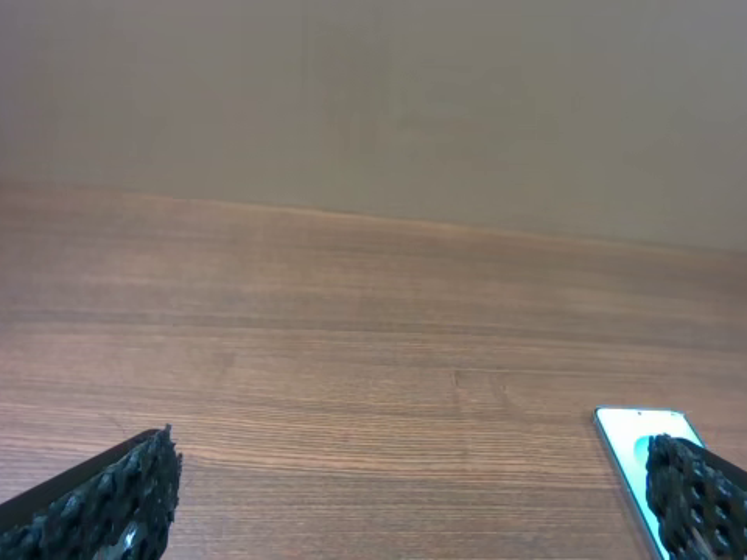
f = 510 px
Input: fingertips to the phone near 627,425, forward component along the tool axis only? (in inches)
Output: Approx. 8.0 in.
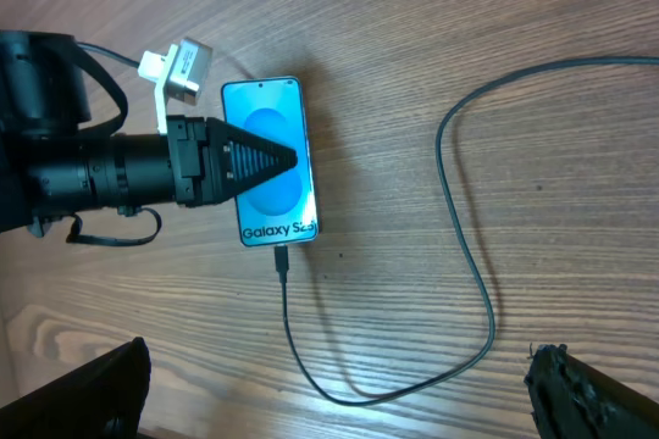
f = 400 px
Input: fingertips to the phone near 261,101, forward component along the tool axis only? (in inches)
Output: Approx. 11.0 in.
